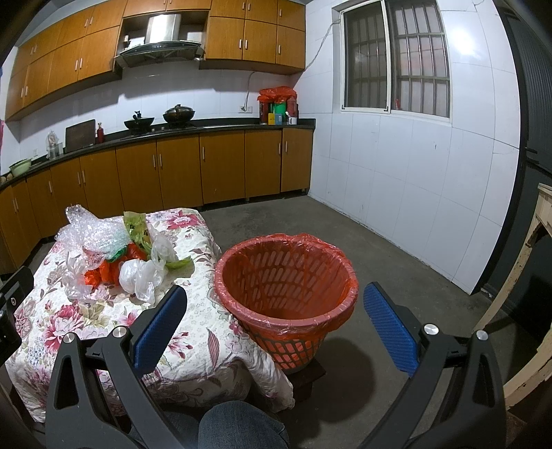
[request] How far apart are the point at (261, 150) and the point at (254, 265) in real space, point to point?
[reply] 5.4 feet
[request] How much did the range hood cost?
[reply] Can't tell from the photo.
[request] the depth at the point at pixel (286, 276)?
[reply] 1.8 feet
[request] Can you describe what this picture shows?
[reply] A kitchen with wooden cabinets, a dark countertop and a barred window, with bags of produce on a flowery tablecloth, a large red basket, and black and blue gripper fingers in the foreground.
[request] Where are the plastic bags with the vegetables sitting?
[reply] They are on the table covered with a floral cloth.
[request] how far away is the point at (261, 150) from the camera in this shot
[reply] 6.3 feet
